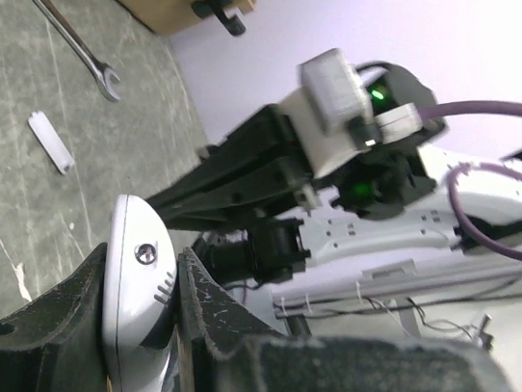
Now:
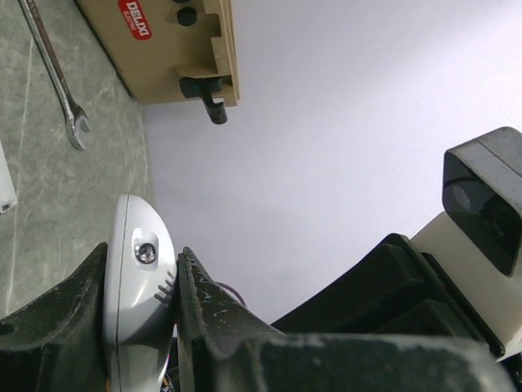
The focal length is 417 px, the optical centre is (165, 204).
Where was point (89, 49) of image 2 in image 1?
[99, 5]
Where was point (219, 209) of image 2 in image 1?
hidden
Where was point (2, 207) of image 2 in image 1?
[64, 169]
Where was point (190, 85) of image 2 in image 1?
[201, 6]
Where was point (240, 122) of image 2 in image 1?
[265, 23]
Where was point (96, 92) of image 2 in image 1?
[118, 43]
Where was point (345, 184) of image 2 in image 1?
[386, 55]
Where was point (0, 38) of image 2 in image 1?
[21, 32]
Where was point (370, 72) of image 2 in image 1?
out of view
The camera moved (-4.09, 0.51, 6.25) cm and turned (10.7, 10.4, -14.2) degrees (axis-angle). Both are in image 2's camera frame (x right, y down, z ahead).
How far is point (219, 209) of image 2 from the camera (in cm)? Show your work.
Match in image 1: hidden, so can't triangulate
Estimated depth ≈ 79.3 cm
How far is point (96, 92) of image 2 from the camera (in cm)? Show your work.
Match in image 1: (118, 43)
Lens distortion: small
With the camera's turn undone = (118, 43) rotated by (-10.7, -10.4, 14.2) degrees = (75, 108)
Shift in x = 75 - 96 = -21 px
Pixels from centre = 75 - 165 = -90 px
Depth = (focal length × move right - pixels from centre × move ahead) / shift = (417 × (-4.09) - (-90) × 6.25) / (-21) = (-1705.53 - (-562.5)) / (-21) = -1143.03 / (-21) = 54.4 cm
